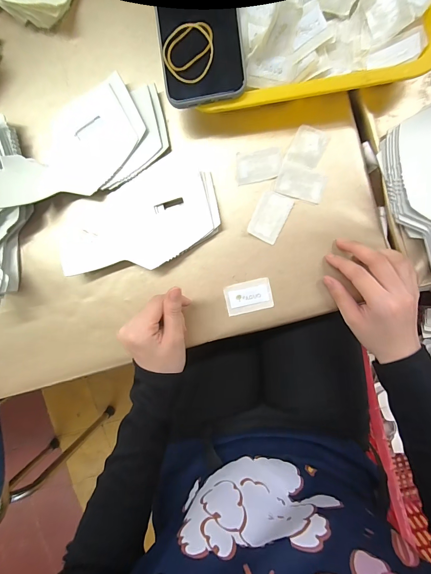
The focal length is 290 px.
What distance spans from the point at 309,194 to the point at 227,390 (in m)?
0.290

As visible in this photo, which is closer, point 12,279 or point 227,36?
point 227,36

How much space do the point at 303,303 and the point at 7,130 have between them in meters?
0.390

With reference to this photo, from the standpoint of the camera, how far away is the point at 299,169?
1.078ft

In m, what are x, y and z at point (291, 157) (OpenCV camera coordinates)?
(0.085, -0.145, 0.326)

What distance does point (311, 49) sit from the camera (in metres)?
0.292

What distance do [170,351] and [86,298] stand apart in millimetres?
140

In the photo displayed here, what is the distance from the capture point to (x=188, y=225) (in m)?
0.337

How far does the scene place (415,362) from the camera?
1.035ft

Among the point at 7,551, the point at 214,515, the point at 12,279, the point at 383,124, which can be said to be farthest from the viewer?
the point at 7,551

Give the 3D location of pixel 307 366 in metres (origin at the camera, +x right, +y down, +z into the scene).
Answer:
(0.134, 0.116, 0.423)

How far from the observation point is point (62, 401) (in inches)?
42.76

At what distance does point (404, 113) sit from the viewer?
310 mm

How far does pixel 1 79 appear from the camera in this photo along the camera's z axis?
348 millimetres

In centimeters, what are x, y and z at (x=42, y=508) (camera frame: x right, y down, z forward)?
(-72.2, 92.5, 121.6)

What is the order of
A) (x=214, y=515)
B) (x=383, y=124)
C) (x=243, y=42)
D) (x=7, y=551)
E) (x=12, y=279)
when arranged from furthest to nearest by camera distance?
(x=7, y=551)
(x=12, y=279)
(x=383, y=124)
(x=243, y=42)
(x=214, y=515)

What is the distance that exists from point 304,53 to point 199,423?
46.2 cm

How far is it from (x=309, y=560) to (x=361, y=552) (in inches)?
1.57

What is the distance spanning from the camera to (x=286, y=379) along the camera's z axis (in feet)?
1.433

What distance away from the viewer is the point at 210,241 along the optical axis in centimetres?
34.9

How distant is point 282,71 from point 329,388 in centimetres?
39.8

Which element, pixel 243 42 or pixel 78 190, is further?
pixel 78 190

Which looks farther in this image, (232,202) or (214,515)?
(232,202)
